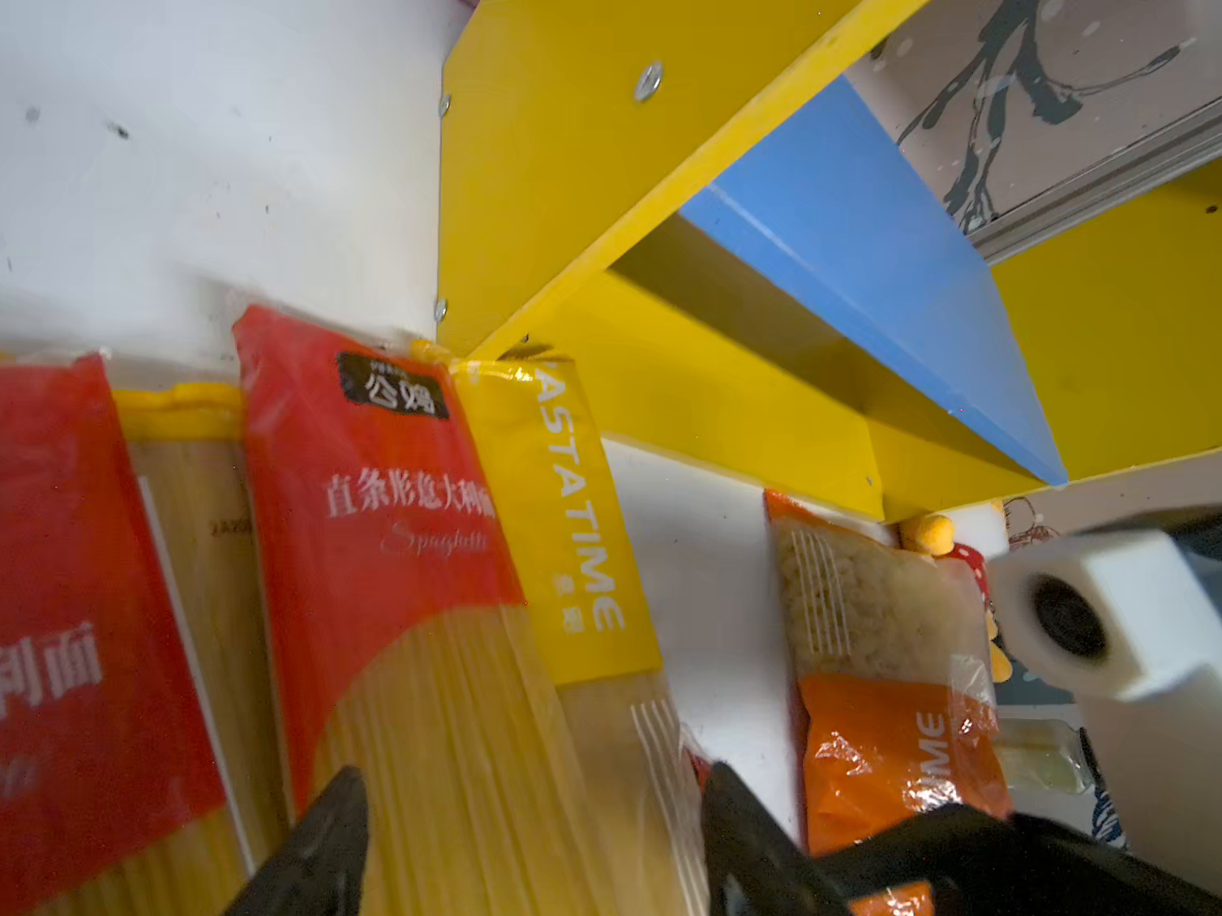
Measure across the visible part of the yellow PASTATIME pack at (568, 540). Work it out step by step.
Actual size ≈ 13.2 cm
Edges: (511, 361), (613, 678)
Size in the image = √((613 − 511)² + (678 − 361)²) = 333 px
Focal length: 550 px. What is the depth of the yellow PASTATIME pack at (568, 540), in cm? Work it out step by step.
Depth = focal length × actual size ÷ size in the image = 550 × 13.2 ÷ 333 = 21.8 cm
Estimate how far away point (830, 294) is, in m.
0.211
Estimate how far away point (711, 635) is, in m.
0.339
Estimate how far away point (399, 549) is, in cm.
15.2
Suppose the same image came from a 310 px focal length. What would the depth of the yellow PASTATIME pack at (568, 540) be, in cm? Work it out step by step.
Depth = focal length × actual size ÷ size in the image = 310 × 13.2 ÷ 333 = 12.3 cm
